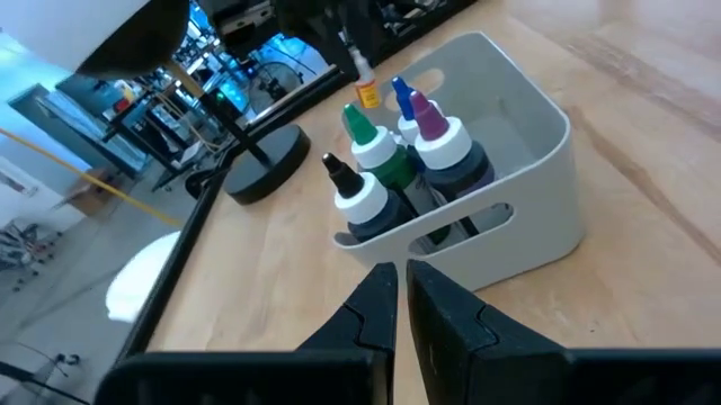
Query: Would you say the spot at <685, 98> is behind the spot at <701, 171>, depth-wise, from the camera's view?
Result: Yes
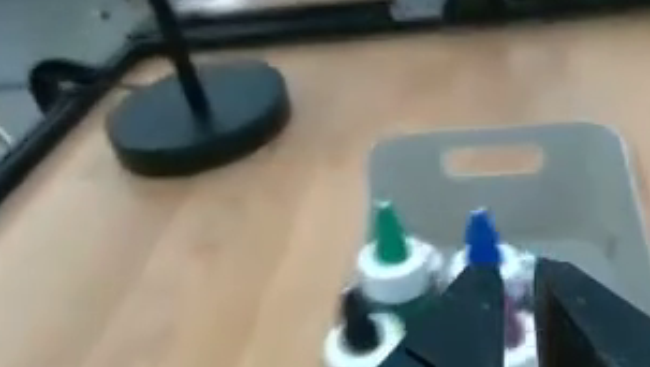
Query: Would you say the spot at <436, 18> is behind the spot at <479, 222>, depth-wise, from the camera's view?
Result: Yes
